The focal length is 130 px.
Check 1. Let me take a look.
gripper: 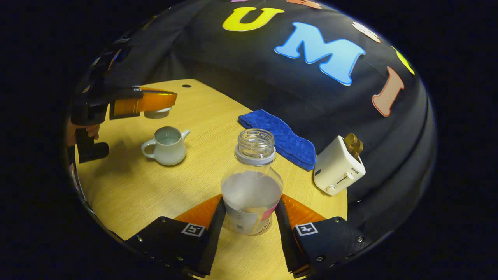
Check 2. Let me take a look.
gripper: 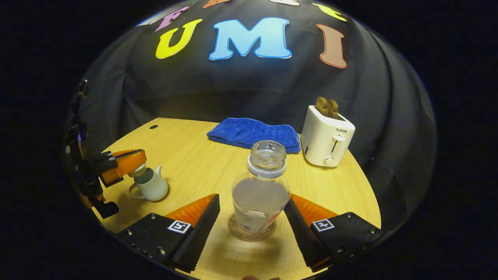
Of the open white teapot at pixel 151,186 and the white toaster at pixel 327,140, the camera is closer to the open white teapot.
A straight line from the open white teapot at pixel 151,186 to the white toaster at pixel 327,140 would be 42.2 cm long.
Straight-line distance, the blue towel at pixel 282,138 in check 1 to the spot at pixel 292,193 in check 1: 22.4 cm.
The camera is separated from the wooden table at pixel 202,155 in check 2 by 35.8 cm.
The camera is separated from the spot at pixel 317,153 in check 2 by 29.9 cm.
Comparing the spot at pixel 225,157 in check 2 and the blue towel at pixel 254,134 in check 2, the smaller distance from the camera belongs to the spot at pixel 225,157 in check 2.
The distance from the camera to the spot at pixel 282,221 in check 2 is 18.6 cm.
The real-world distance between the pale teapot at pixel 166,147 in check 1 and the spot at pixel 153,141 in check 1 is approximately 3.3 cm.
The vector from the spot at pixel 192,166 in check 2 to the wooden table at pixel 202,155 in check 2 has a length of 5.8 cm.
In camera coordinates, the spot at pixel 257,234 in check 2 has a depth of 15.2 cm.
